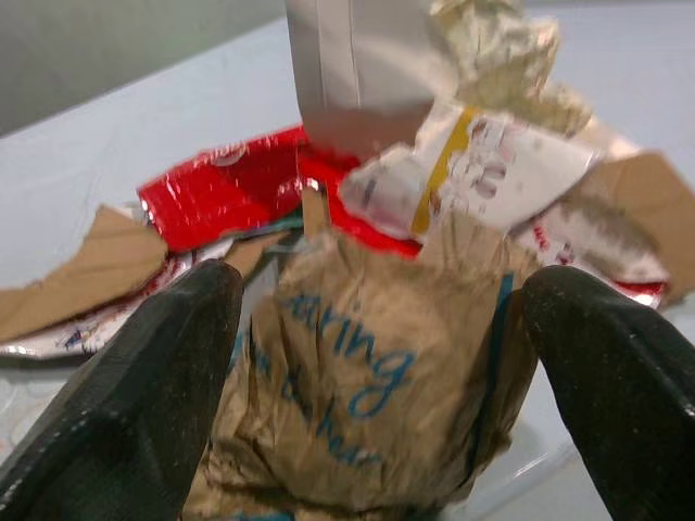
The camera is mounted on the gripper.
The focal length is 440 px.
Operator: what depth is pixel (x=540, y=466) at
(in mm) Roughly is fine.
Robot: 137 mm
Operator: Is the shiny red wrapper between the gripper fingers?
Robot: No, the shiny red wrapper is behind the gripper, in the pile.
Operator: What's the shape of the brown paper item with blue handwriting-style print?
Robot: Irregular, crumpled lump
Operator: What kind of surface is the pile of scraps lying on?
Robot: A smooth, pale surface
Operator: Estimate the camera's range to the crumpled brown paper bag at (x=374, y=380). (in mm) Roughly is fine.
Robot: 97 mm
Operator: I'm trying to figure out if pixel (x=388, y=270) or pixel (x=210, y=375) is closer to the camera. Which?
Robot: pixel (x=210, y=375)
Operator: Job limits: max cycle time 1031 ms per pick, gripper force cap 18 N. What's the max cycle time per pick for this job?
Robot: The max cycle time is 1031 ms per pick.
